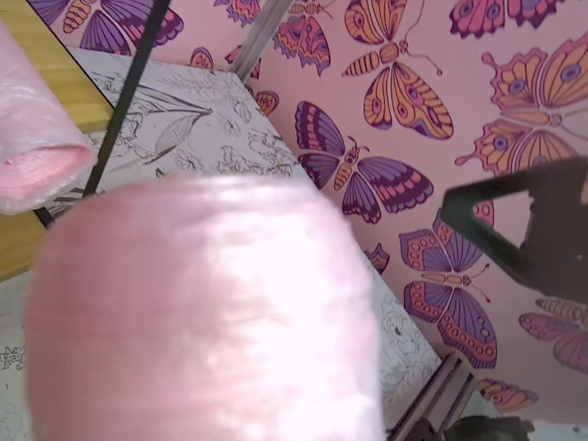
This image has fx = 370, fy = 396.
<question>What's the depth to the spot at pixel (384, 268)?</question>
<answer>0.815m</answer>
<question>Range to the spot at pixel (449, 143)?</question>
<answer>0.720m</answer>
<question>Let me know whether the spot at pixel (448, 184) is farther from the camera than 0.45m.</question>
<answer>yes</answer>
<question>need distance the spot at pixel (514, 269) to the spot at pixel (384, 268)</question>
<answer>0.610m</answer>
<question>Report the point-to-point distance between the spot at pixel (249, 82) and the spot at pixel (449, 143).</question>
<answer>0.478m</answer>
